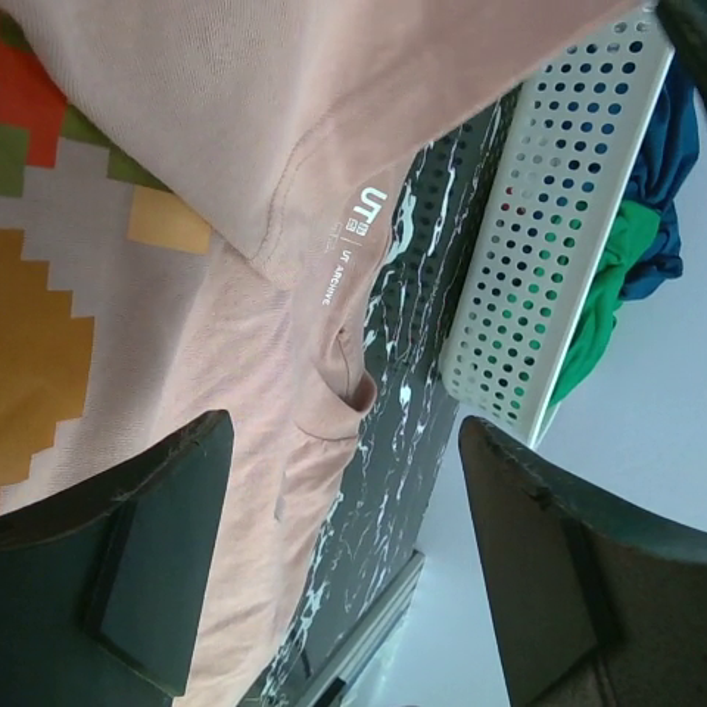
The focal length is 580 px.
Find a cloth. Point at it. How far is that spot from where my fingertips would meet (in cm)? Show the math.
Where the fingertips would meet: pixel (345, 433), depth ≈ 14.9 cm
Cloth: pixel (634, 231), depth ≈ 42.8 cm
Forward = object depth - fingertip depth = 42.8 - 14.9 = 27.9 cm
Right of the fingertips ≈ 21.3 cm
Down from the fingertips ≈ -11.5 cm
Total distance = √(forward² + right² + down²) = √(27.9² + 21.3² + (-11.5)²) = 36.9 cm
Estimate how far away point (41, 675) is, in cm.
6.6
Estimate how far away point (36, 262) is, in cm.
12.4
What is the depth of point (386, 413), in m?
0.38
